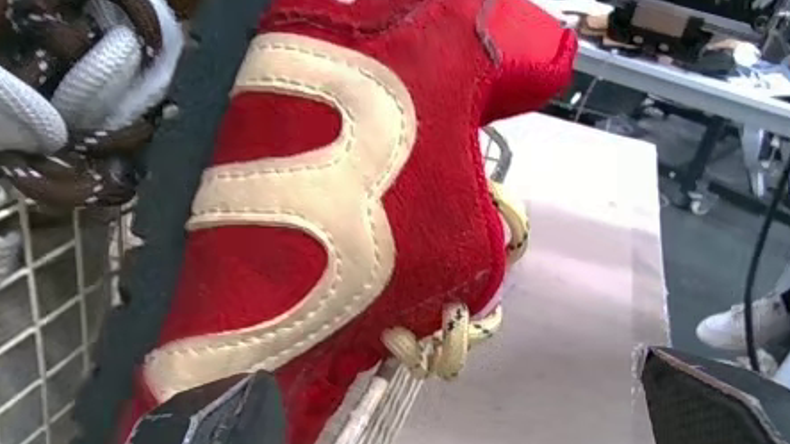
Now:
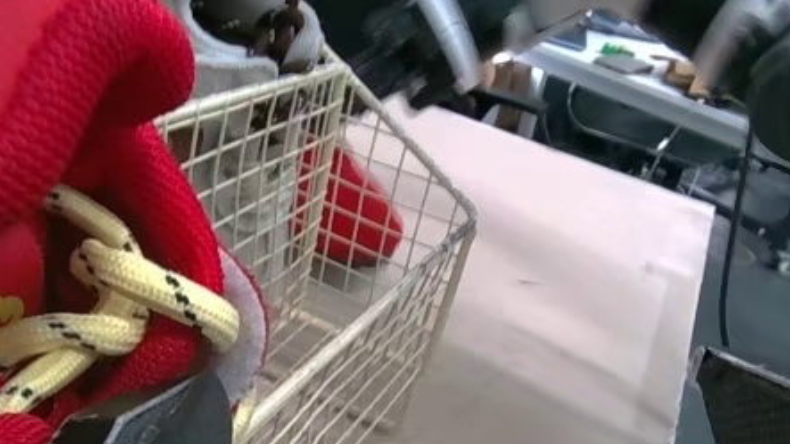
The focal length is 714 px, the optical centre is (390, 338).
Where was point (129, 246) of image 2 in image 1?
moved
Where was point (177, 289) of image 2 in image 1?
moved
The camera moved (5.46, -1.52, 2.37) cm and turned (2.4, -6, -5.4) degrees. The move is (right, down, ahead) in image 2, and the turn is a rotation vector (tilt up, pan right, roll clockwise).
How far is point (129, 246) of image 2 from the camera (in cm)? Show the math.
In image 1: it moved, so can't triangulate
Depth by eye: about 9.0 cm
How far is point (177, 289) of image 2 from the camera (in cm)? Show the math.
In image 1: it moved, so can't triangulate
Depth by eye: about 9.1 cm
